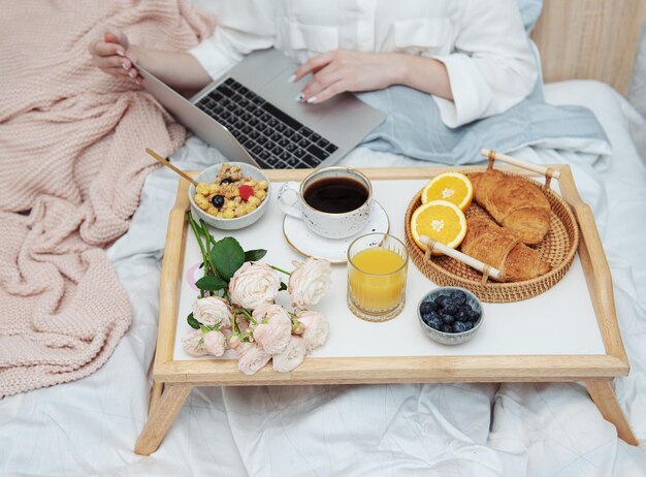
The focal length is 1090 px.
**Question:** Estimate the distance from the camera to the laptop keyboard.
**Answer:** 1.65 meters

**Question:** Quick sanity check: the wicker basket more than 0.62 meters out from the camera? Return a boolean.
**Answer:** true

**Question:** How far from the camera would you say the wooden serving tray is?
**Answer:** 1.25 meters

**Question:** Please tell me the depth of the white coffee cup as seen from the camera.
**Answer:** 1.36 meters

